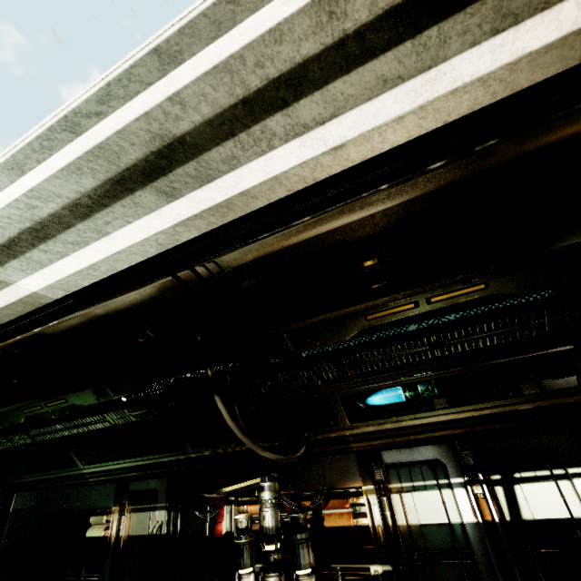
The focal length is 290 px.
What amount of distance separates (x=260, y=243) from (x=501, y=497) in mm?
6169

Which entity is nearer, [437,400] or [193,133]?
[193,133]

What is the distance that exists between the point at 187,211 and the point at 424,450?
21.4 feet

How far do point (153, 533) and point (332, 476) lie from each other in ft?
15.8

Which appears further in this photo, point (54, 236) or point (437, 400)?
point (437, 400)

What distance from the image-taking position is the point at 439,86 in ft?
2.56

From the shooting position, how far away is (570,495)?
4688 millimetres

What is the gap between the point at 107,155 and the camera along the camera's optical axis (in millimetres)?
841

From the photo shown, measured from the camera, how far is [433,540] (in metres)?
5.16

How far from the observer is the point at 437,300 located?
343cm

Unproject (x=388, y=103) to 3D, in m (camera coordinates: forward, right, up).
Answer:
(0.81, 0.27, 0.52)

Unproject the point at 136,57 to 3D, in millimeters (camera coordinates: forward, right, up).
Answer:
(651, -345, 522)

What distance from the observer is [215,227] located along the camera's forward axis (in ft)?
3.77

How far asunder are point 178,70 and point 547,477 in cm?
721

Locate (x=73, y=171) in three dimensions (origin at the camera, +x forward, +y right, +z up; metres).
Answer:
(0.87, -0.65, 0.36)

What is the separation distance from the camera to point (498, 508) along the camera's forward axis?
4.99m

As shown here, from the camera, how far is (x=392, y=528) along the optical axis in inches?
216

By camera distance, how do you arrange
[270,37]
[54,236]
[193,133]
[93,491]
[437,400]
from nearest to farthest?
[270,37] → [193,133] → [54,236] → [437,400] → [93,491]

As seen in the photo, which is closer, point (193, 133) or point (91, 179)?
point (193, 133)

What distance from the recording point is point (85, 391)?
17.5 ft

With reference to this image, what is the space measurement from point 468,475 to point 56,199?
6737 mm

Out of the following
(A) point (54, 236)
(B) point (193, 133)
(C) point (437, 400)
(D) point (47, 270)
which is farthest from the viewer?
(C) point (437, 400)

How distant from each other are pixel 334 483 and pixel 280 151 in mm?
6983
